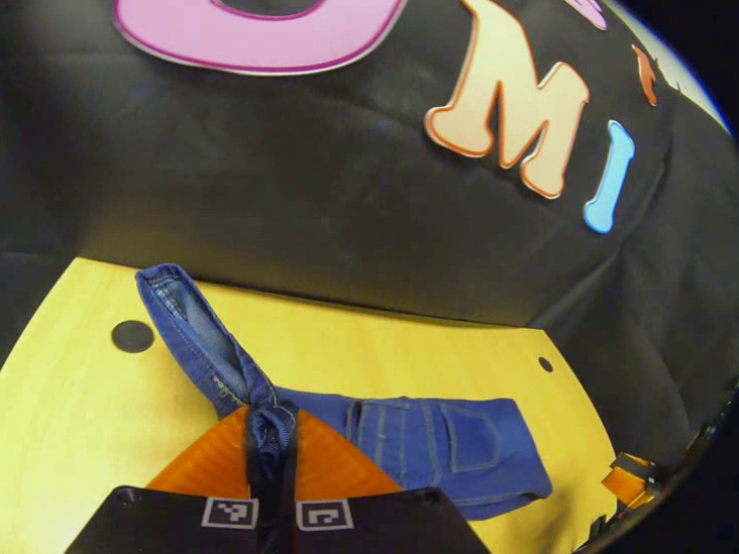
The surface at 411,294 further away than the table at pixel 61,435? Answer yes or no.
Yes
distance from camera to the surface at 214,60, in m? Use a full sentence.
In this image, the depth of the surface at 214,60 is roughly 0.210 m.
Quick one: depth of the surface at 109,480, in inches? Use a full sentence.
The depth of the surface at 109,480 is 6.2 in.
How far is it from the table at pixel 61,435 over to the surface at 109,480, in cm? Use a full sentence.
The estimated distance from the surface at 109,480 to the table at pixel 61,435 is 7.0 cm.
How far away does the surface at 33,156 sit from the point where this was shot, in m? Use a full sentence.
The camera sees the surface at 33,156 at a depth of 0.192 m.
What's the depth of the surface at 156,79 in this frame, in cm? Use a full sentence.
The distance between the lens and the surface at 156,79 is 20.4 cm.
